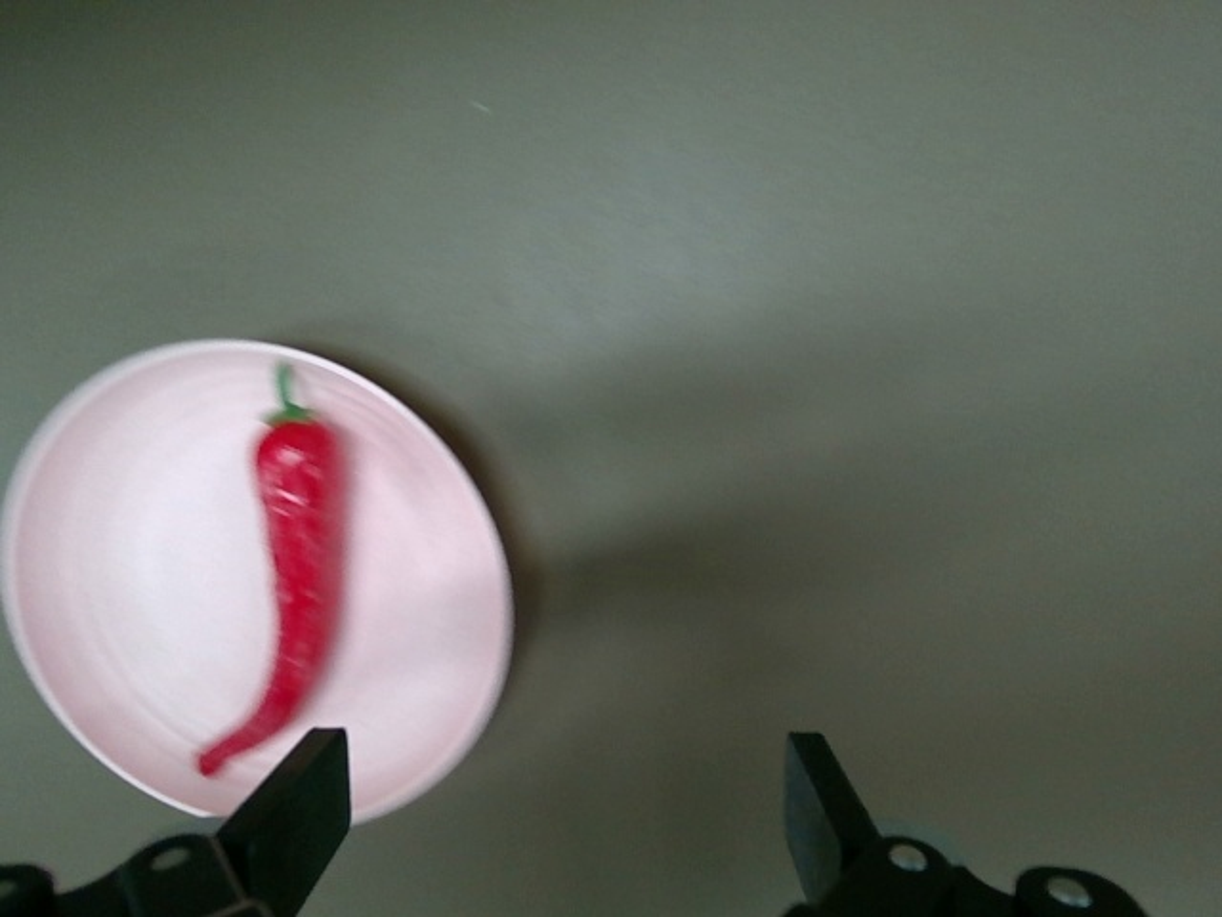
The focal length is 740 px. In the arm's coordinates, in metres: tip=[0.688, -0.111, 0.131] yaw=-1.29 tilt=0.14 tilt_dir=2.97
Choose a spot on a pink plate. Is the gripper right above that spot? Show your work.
Pink plate: at (117, 629)
Where the gripper would land: (612, 547)
Error right in the image ≈ -0.203 m
Error up in the image ≈ -0.029 m
Image right, in the arm's axes = (cos(yaw), sin(yaw)) = (cos(-1.29), sin(-1.29)) = (0.277, -0.961)
Image up, in the arm's axes = (-sin(yaw), cos(yaw)) = (0.961, 0.277)
Move = error right · image right + error up · image up = -0.203 · (0.277, -0.961) + (-0.029) · (0.961, 0.277) = (-0.084, 0.187) m
Target = tip + move = (0.688, -0.111) + (-0.084, 0.187) = (0.604, 0.076) m
Distance to move = √((-0.084)² + 0.187²) = 0.205 m
Lined up (within 0.02 m)? 0.205 ≥ 0.02, so no
